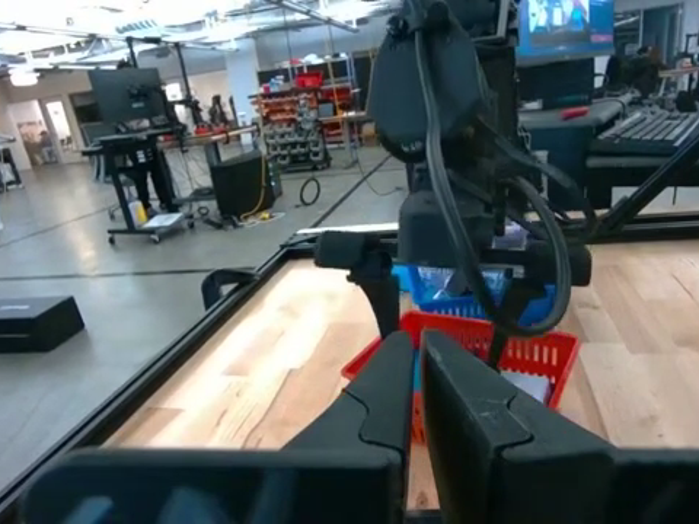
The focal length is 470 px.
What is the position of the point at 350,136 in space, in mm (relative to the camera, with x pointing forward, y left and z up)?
(5512, -14, 1465)

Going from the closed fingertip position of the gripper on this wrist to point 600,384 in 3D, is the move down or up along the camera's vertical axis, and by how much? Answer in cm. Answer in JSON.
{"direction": "down", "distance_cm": 8.3}

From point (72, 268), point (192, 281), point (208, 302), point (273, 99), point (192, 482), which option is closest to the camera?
point (192, 482)

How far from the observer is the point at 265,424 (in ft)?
1.32

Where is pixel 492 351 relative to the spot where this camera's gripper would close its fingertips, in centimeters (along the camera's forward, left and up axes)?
(22.4, -8.7, -4.4)

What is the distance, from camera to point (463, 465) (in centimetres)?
7.2

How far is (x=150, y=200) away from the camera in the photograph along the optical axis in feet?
15.01

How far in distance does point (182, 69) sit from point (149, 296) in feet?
9.47

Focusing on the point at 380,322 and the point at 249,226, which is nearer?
the point at 380,322

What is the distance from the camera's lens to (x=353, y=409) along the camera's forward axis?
2.64 inches

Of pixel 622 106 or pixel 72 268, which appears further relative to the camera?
pixel 72 268

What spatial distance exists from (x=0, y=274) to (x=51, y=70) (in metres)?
2.47

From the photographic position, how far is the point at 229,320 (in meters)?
0.60

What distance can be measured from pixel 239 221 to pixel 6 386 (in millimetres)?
2523

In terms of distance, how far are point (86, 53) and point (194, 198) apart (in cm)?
204.6

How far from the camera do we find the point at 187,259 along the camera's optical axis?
11.990 feet

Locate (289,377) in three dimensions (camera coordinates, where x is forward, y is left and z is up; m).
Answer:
(0.465, 0.059, -0.114)

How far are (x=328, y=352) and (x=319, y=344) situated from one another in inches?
0.88

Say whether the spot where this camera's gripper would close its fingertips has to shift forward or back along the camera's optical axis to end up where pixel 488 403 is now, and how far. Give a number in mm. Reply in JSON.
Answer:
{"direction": "back", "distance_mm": 40}

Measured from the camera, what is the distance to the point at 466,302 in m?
0.45

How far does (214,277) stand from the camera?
2.224 feet

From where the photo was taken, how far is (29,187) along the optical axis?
5618mm

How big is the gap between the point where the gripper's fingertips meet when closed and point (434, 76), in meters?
0.18

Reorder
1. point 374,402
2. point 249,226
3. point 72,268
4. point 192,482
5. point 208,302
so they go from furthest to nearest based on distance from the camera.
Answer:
point 249,226 > point 72,268 > point 208,302 > point 374,402 > point 192,482

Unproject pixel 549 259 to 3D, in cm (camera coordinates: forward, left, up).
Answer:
(29.5, -12.8, 0.1)

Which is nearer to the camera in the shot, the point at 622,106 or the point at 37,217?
the point at 622,106

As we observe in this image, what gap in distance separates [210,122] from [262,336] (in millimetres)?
4914
